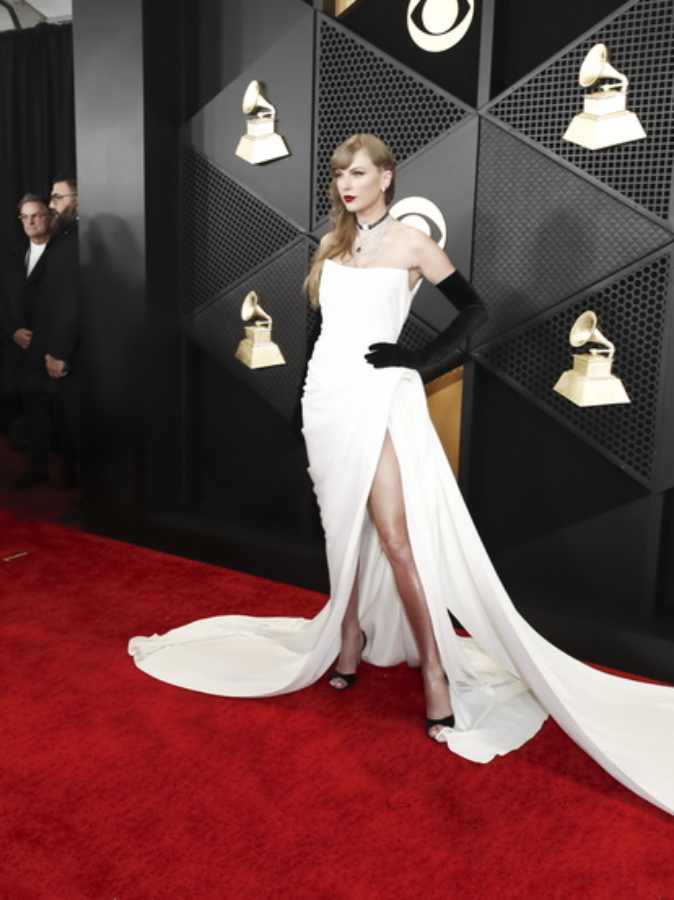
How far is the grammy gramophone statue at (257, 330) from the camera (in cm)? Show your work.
Edge pixels: (248, 292), (272, 367)
Real size: about 33.3 cm
Size in the image = sqrt((272 - 248)^2 + (367 - 292)^2) = 79 px
Focal length: about 880 px
Distance from the camera = focal length * real size / size in the image = 880 * 33.3 / 79 = 370.9 cm
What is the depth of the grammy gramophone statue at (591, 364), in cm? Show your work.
Edge pixels: (589, 310), (588, 408)
Real size: about 34.4 cm
Size in the image = sqrt((589 - 588)^2 + (408 - 310)^2) = 98 px
Distance from the camera = focal length * real size / size in the image = 880 * 34.4 / 98 = 308.9 cm
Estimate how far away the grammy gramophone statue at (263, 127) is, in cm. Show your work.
Edge pixels: (252, 80), (278, 159)
Real size: about 37.0 cm
Size in the image = sqrt((278 - 252)^2 + (159 - 80)^2) = 83 px
Distance from the camera = focal length * real size / size in the image = 880 * 37.0 / 83 = 392.3 cm
